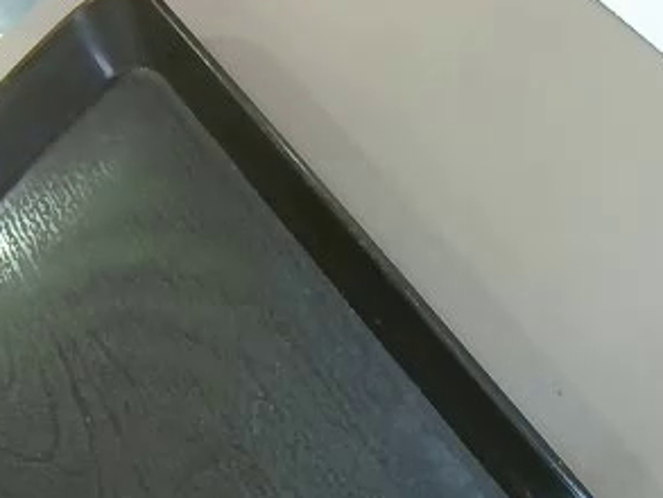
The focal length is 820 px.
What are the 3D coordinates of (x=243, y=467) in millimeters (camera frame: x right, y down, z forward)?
(-28, 68, 249)

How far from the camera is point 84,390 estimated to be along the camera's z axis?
272 mm

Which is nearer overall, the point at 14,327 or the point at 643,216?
the point at 643,216

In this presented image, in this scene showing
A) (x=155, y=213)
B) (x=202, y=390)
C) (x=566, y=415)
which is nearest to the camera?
(x=566, y=415)

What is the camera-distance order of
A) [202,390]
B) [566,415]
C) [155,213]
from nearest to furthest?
[566,415], [202,390], [155,213]

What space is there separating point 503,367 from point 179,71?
0.156m

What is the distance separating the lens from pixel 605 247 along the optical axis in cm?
24.1

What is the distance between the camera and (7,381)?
28.3 cm

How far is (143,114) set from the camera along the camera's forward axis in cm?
29.6

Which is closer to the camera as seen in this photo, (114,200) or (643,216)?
(643,216)

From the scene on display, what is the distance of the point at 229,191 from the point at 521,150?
98 millimetres

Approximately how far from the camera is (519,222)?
25.1 cm

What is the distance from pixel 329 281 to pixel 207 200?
5.4 centimetres

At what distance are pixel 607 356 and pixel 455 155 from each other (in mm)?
81

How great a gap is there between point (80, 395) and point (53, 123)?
0.354 feet

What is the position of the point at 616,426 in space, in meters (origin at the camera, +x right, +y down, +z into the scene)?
(0.083, 0.051, 0.226)

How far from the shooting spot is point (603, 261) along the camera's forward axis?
240 mm

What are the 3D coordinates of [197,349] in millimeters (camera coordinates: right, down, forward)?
(-44, 32, 264)

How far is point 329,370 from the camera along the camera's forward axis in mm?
250

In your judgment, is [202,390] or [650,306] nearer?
[650,306]

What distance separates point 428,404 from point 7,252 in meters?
0.171

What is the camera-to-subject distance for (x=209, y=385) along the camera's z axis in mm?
260

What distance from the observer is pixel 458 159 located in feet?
0.860
